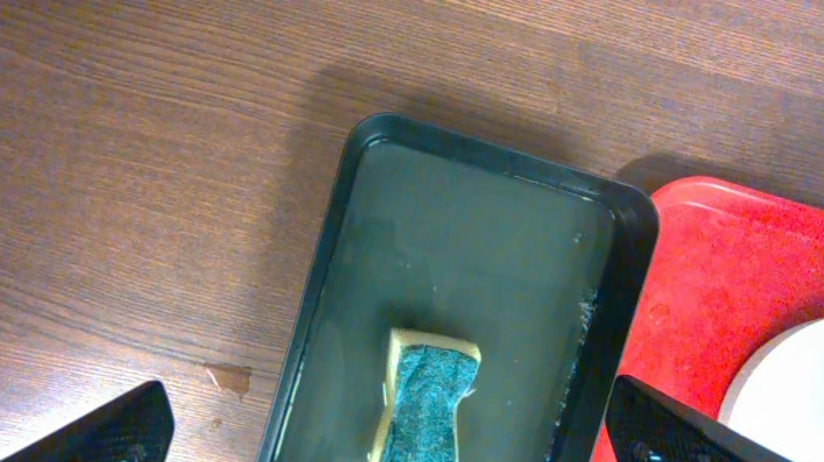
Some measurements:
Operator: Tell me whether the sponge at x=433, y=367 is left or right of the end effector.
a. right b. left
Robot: a. right
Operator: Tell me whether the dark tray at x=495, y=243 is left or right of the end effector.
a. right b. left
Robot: a. right
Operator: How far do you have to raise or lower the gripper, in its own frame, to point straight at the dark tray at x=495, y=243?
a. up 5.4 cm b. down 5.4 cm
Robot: b. down 5.4 cm
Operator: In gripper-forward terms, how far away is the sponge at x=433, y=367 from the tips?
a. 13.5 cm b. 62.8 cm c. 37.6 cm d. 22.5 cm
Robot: a. 13.5 cm
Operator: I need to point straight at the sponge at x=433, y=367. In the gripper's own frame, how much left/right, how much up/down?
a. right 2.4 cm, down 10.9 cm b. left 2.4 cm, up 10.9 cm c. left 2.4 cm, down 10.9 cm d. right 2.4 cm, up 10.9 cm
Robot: a. right 2.4 cm, down 10.9 cm
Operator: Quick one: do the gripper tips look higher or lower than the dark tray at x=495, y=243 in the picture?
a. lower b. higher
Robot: a. lower
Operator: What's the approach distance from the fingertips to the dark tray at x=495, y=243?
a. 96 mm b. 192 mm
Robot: b. 192 mm
